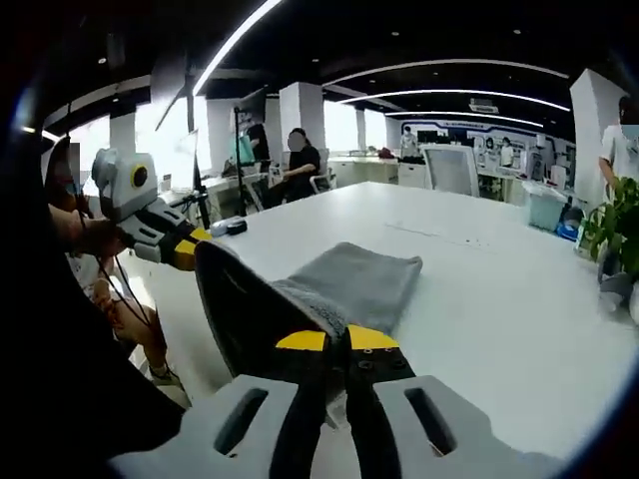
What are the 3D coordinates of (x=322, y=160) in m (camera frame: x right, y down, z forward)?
(-0.110, -0.889, 2.514)

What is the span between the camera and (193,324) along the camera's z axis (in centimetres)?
24.2

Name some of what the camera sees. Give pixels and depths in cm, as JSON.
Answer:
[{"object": "towel", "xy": [349, 284], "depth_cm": 32.3}]

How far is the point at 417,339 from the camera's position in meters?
0.22

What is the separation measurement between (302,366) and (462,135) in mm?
6384

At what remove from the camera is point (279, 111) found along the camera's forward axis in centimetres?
432.7

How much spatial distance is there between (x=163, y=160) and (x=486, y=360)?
15.809 feet

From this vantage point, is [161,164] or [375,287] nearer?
[375,287]

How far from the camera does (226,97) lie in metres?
3.57

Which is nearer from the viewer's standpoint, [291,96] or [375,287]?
[375,287]

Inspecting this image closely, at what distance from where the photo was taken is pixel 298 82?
361.5 cm

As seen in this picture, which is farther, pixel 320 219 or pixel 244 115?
pixel 244 115

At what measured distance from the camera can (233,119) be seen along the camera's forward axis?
1.65 metres

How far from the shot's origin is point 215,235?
1.834ft

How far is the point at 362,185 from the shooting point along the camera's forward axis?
1.15 metres

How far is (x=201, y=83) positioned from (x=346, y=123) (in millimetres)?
3914

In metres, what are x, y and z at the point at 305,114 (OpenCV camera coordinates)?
(-0.563, -2.465, 3.914)

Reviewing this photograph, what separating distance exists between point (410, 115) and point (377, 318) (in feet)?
22.89
